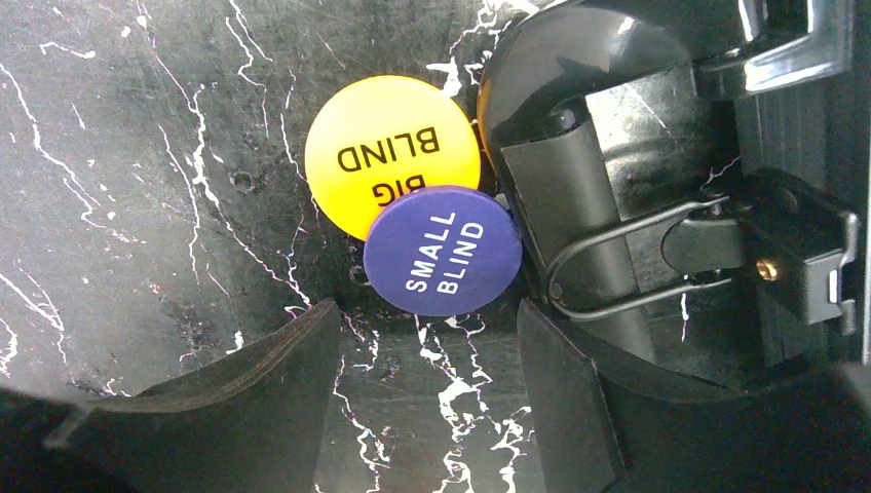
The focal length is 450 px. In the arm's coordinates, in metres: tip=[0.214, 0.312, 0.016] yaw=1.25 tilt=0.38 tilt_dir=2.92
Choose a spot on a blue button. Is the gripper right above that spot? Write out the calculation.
Blue button: pixel (443, 251)
Going straight down, the gripper lands at: (412, 303)
Offset right in the image ≈ 0.010 m
Offset up in the image ≈ 0.023 m
Image right, in the arm's axes = (cos(yaw), sin(yaw)) = (cos(1.25), sin(1.25)) = (0.315, 0.949)
Image up, in the arm's axes = (-sin(yaw), cos(yaw)) = (-0.949, 0.315)
Move = offset right · image right + offset up · image up = 0.010 · (0.315, 0.949) + 0.023 · (-0.949, 0.315) = (-0.019, 0.017) m
New position = tip + move = (0.214, 0.312) + (-0.019, 0.017) = (0.195, 0.329) m
Length of the move = √((-0.019)² + 0.017²) = 0.025 m
Lined up (within 0.02 m)? 0.025 ≥ 0.02, so no
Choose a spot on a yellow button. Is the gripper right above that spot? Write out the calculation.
Yellow button: pixel (391, 144)
Going straight down, the gripper lands at: (412, 303)
Offset right in the image ≈ -0.004 m
Offset up in the image ≈ 0.054 m
Image right, in the arm's axes = (cos(yaw), sin(yaw)) = (cos(1.25), sin(1.25)) = (0.315, 0.949)
Image up, in the arm's axes = (-sin(yaw), cos(yaw)) = (-0.949, 0.315)
Move = offset right · image right + offset up · image up = -0.004 · (0.315, 0.949) + 0.054 · (-0.949, 0.315) = (-0.053, 0.013) m
New position = tip + move = (0.214, 0.312) + (-0.053, 0.013) = (0.161, 0.325) m
Length of the move = √((-0.053)² + 0.013²) = 0.055 m
Lined up (within 0.02 m)? 0.055 ≥ 0.02, so no
